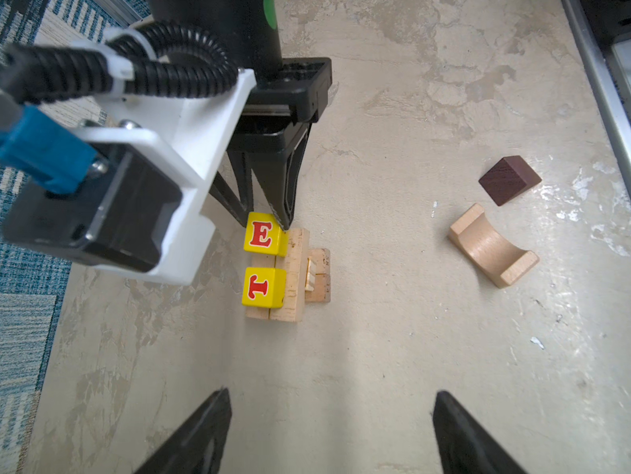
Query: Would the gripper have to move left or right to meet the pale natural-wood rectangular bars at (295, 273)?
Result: Left.
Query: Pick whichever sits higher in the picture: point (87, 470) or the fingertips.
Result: The fingertips.
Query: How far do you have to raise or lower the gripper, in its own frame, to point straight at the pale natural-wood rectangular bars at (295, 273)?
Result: 4.9 centimeters down.
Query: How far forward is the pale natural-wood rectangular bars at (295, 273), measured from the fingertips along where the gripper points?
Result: About 12.8 centimeters.
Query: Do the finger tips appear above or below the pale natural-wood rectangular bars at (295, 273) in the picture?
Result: Below.
